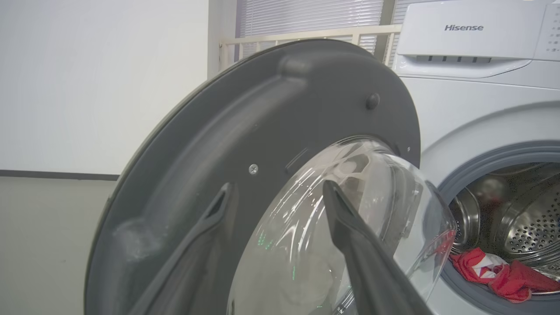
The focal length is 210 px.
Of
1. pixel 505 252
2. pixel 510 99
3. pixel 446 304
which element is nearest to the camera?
pixel 510 99

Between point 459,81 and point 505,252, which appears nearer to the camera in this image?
point 459,81

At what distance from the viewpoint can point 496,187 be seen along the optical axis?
0.626 meters

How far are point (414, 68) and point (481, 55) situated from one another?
0.096 m

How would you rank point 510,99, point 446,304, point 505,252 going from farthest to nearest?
point 505,252 > point 446,304 > point 510,99

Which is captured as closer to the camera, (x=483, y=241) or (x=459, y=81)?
(x=459, y=81)

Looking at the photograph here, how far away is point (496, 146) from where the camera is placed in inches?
13.83

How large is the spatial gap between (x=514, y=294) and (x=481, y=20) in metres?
0.522

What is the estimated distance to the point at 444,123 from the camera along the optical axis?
374 millimetres

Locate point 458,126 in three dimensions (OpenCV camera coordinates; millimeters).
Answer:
(314, -76, 365)

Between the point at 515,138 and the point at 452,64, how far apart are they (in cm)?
16.3

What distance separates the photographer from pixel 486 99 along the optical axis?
1.099 feet

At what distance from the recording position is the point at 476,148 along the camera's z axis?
14.49 inches

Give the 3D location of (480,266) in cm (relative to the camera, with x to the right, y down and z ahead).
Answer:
(43.7, 21.2, 44.5)

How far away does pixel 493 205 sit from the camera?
639 millimetres

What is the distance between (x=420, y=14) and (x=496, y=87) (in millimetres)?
180

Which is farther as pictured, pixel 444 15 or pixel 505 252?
pixel 505 252

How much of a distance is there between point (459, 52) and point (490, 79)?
66mm

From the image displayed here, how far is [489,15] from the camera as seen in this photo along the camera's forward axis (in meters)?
0.310

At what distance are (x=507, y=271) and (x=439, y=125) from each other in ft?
1.248

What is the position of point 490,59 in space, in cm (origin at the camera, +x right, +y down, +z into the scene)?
(33.6, -17.8, 32.1)

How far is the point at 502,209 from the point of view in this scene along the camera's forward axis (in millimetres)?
622

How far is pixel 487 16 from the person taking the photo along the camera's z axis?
0.311 metres
